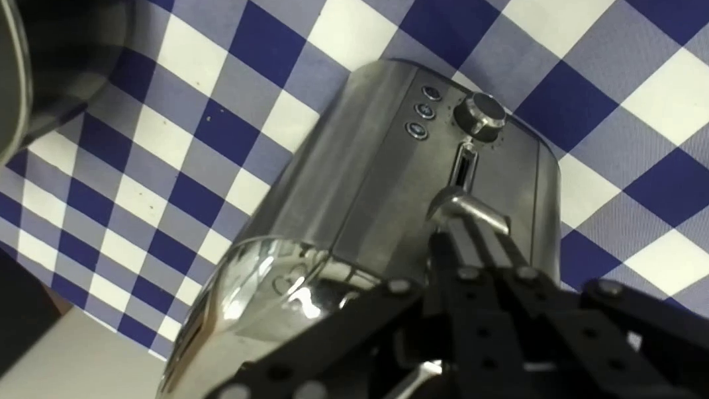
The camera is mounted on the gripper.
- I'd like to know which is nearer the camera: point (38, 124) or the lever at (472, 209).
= lever at (472, 209)
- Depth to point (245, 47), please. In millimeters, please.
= 330
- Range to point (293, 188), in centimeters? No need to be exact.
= 21
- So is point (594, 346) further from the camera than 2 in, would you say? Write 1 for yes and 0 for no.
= 1
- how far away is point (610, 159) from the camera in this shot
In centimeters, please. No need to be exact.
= 29
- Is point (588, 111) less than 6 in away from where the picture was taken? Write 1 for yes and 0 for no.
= 0
